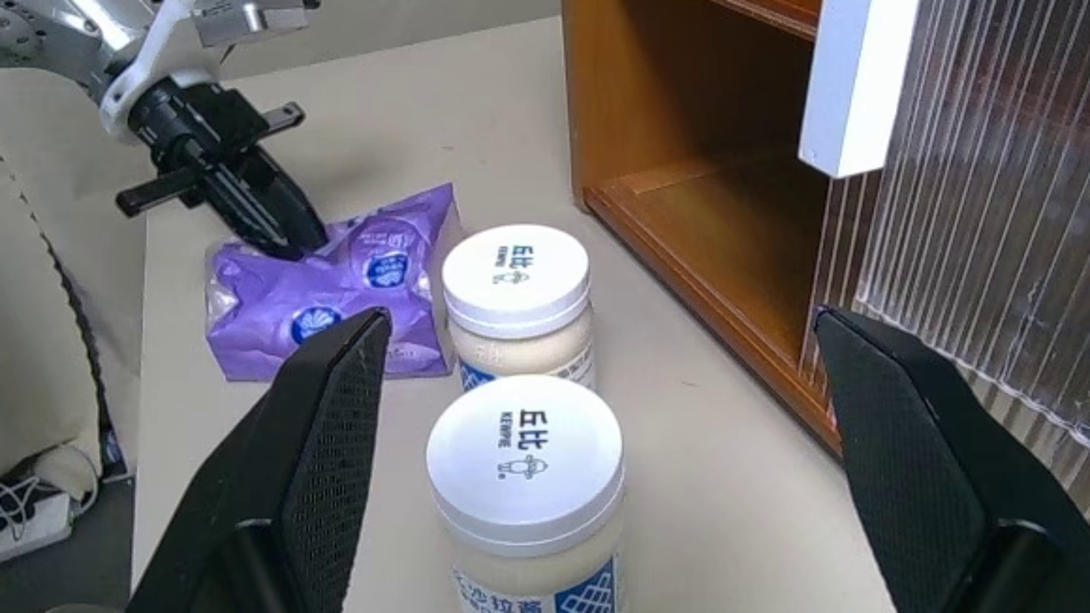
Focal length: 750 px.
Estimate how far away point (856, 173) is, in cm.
24.6
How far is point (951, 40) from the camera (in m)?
0.20
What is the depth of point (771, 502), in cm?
28.6
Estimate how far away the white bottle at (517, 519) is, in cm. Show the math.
True size ≈ 4.8 cm
Edges: (443, 521), (623, 518)
Size in the image = √((623 − 443)² + (521 − 518)²) = 180 px
Distance = focal length × true size / size in the image = 750 × 4.8 / 180 = 20.0 cm
